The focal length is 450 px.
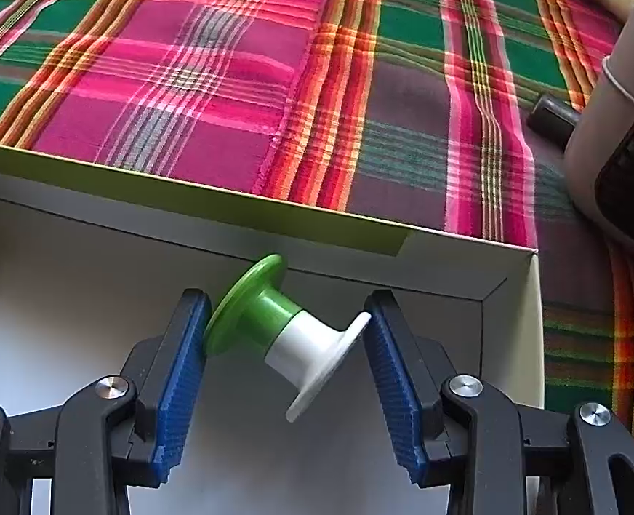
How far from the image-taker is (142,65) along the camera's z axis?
179 millimetres

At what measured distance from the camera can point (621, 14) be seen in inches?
9.64

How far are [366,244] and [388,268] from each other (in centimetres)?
1.3

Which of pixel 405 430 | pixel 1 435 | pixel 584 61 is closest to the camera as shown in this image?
pixel 1 435

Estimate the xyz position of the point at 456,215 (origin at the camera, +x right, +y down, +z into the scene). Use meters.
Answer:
(0.051, -0.014, 0.159)

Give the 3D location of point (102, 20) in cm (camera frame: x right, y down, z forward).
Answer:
(-11.3, -12.3, 19.3)

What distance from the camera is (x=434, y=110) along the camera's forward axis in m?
0.182

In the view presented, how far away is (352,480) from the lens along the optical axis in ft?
0.376

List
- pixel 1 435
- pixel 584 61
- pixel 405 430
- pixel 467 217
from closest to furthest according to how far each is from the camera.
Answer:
pixel 1 435 → pixel 405 430 → pixel 467 217 → pixel 584 61

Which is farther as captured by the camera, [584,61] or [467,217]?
[584,61]

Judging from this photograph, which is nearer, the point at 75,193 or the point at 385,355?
the point at 385,355

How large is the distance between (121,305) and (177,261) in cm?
2.3

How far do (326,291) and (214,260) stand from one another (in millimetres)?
36

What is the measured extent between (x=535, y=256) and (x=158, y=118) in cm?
14.4

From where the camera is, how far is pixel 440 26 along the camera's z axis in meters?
0.217

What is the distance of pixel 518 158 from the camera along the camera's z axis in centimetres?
17.3

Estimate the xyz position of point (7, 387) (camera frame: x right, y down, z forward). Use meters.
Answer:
(-0.095, 0.045, 0.112)

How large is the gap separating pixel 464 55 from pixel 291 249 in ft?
0.502

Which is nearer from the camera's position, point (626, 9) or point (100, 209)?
point (100, 209)

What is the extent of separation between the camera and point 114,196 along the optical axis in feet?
0.402

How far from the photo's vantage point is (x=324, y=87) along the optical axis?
18.3cm

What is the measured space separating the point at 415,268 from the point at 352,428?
49 millimetres

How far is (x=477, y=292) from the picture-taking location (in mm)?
133
